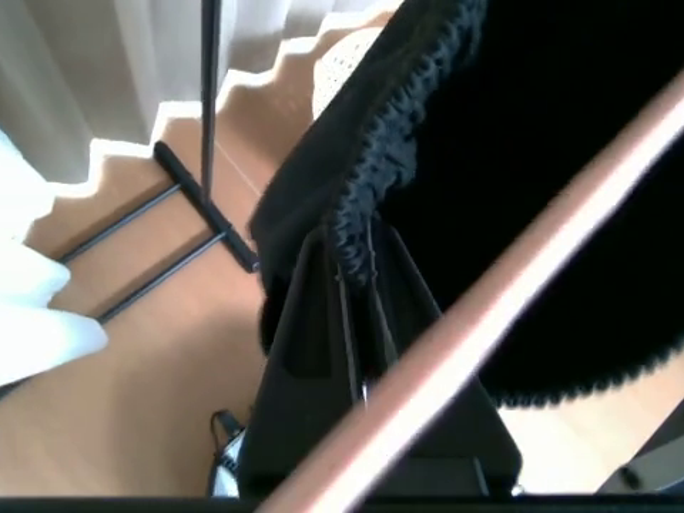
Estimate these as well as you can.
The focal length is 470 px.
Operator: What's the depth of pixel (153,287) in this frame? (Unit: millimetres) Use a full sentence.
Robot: Along the camera's viewing axis, pixel (153,287) is 1033mm out.
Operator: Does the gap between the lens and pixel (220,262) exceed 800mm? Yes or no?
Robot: yes
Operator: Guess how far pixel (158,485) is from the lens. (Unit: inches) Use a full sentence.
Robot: Along the camera's viewing axis, pixel (158,485) is 37.3in out.
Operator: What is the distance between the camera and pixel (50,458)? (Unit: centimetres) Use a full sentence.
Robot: From the lens, pixel (50,458) is about 90.5cm away.
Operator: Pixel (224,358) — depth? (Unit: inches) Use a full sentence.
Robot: Pixel (224,358) sits 41.3in from the camera.
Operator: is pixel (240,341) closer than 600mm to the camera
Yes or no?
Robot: no
